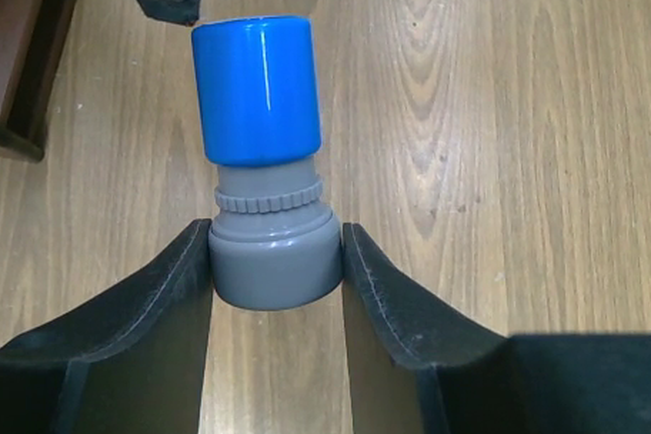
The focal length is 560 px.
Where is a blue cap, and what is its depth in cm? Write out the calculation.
Position in the image: (253, 62)
Edges: (250, 19), (263, 164)
Apparent span = √((263 - 250)² + (164 - 19)²) = 146 px
True span ≈ 3.0 cm
Depth = focal length · true span / apparent span = 560 · 3.0 / 146 = 11.5 cm
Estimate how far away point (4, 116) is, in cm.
25.9
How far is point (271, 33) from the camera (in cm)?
11.4
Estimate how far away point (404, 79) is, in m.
0.319
